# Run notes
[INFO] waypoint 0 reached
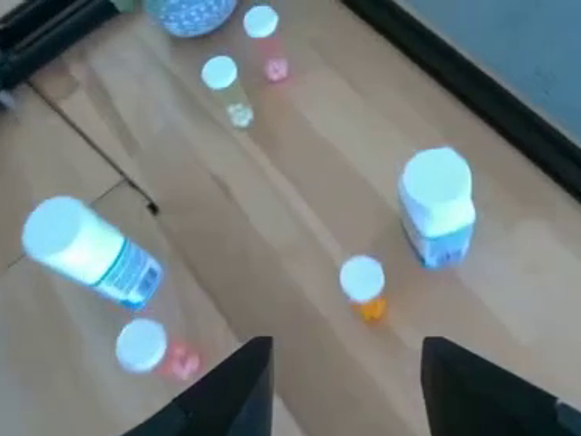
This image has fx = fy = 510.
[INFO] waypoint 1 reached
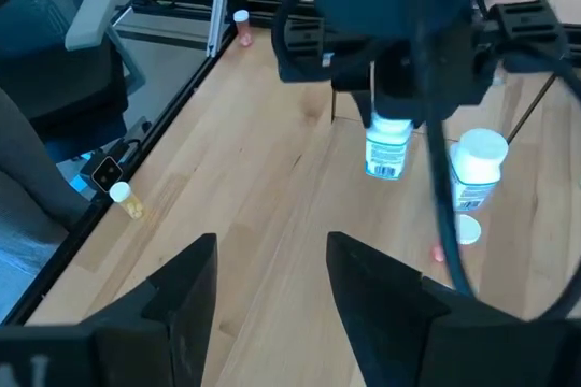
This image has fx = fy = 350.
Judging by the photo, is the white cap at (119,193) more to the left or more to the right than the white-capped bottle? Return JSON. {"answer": "left"}
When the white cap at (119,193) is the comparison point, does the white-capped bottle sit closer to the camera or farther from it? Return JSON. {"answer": "closer"}
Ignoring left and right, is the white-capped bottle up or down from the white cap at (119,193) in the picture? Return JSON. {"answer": "up"}
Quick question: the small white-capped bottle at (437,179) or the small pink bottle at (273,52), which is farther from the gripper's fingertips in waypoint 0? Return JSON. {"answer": "small pink bottle"}
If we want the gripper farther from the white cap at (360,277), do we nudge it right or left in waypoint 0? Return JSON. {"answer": "left"}
